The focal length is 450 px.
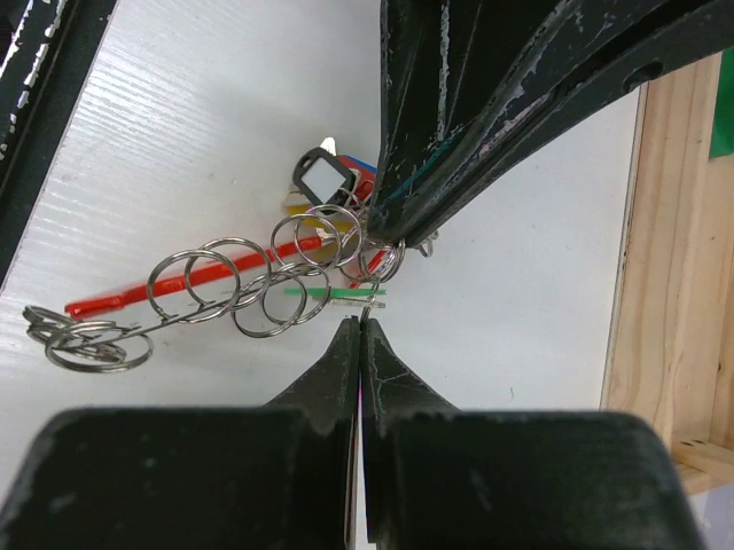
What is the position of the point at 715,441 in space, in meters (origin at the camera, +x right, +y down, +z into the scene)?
(0.390, 0.185, 0.496)

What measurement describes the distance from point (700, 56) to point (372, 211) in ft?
0.293

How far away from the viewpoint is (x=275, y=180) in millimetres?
224

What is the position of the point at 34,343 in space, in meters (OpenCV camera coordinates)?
(-0.133, 0.027, 0.177)

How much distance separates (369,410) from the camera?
0.253 feet

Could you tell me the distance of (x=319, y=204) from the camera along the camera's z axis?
217 millimetres

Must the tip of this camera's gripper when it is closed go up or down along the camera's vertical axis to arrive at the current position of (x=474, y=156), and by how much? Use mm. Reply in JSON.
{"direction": "up", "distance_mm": 48}

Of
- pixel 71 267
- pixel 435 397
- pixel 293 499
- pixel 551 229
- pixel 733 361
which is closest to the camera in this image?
pixel 293 499

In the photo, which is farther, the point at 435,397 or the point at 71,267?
the point at 71,267

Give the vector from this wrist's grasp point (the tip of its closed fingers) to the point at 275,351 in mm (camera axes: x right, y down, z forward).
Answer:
(-45, 22, 81)

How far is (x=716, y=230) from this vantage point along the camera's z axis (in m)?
0.476

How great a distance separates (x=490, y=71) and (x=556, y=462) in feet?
0.320

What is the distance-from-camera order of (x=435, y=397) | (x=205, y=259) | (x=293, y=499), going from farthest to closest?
(x=205, y=259) > (x=435, y=397) > (x=293, y=499)

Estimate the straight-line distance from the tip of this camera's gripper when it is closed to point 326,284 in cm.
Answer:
8.6

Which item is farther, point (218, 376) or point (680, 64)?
point (218, 376)

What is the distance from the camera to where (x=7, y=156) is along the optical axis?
0.549ft

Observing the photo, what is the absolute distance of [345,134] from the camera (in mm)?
242

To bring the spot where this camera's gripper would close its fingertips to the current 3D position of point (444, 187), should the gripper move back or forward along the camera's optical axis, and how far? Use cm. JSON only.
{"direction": "back", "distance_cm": 2.8}

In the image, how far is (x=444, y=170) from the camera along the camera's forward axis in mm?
118

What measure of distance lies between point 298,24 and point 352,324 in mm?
169

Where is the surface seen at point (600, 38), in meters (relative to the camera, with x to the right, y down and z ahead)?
(0.049, -0.050, 0.093)

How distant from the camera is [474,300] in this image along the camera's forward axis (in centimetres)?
30.2

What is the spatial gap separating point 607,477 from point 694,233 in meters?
0.404

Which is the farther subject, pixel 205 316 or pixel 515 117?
pixel 205 316

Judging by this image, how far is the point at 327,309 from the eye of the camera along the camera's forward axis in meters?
0.244

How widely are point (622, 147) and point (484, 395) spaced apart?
247 mm

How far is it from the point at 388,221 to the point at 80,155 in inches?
5.34
